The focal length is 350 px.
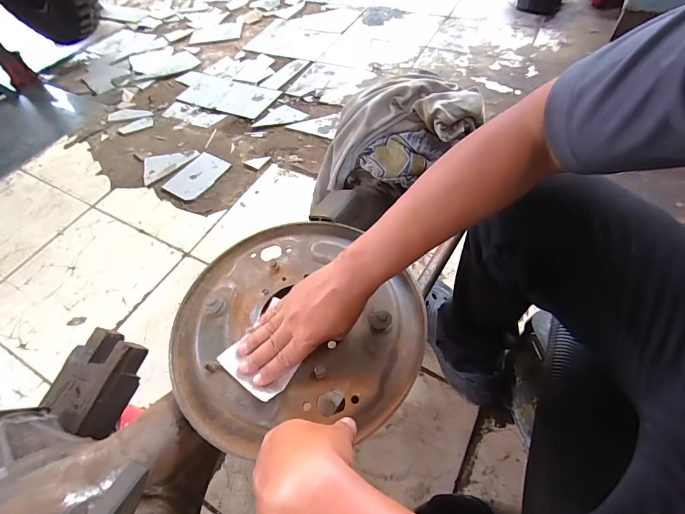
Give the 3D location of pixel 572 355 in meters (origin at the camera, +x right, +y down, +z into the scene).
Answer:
(0.328, 0.140, 0.497)

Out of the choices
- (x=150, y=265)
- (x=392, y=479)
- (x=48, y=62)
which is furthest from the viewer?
(x=48, y=62)

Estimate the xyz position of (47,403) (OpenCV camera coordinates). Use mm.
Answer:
(-461, 229, 544)

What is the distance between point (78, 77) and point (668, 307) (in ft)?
6.249

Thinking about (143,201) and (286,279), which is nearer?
(286,279)

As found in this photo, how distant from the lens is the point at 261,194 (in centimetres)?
104.3

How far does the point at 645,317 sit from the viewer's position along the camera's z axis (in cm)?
35.9

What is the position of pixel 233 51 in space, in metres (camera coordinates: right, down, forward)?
(-0.469, -0.881, 1.494)

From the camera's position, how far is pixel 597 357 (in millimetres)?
484

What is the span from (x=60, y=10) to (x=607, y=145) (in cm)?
183.9

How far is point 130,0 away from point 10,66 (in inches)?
33.44

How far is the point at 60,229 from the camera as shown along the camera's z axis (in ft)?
3.217

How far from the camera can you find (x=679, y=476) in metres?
0.281

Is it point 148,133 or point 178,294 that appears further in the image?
point 148,133

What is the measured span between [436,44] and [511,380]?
125.1cm

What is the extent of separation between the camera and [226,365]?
0.391 m

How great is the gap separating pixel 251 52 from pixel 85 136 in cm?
72.9

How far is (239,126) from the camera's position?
1221 mm

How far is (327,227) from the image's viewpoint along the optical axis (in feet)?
1.676

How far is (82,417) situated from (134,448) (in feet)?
0.822

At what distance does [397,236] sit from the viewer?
0.342 metres

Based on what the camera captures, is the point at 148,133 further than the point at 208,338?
Yes

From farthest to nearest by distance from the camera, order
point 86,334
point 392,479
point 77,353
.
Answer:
point 86,334 → point 392,479 → point 77,353
